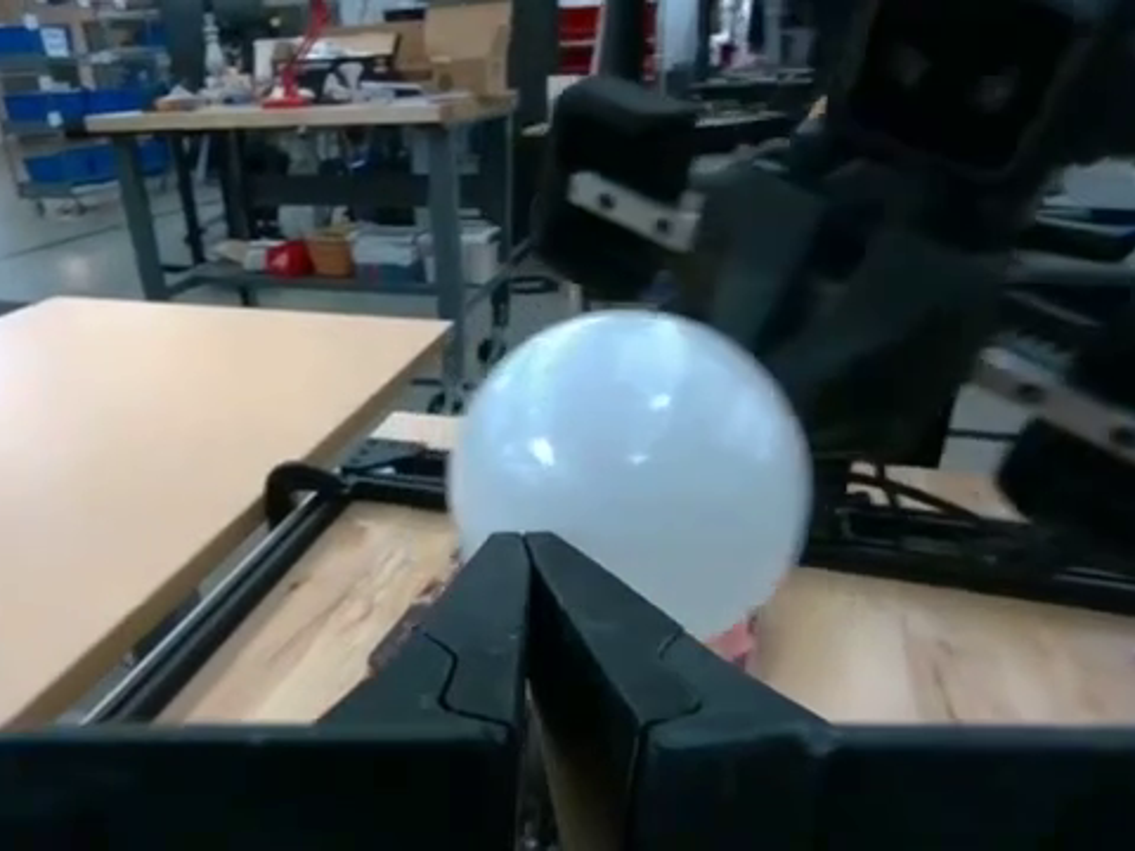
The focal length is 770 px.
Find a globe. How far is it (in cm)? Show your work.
Pixel: (637, 462)
Endpoints: (472, 402), (807, 525)
Apparent size = √((807 - 472)² + (525 - 402)²) = 357 px
True size ≈ 5.7 cm
Distance = focal length × true size / apparent size = 770 × 5.7 / 357 = 12.3 cm
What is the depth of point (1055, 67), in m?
0.16
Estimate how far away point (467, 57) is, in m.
2.29
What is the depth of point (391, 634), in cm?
50.1
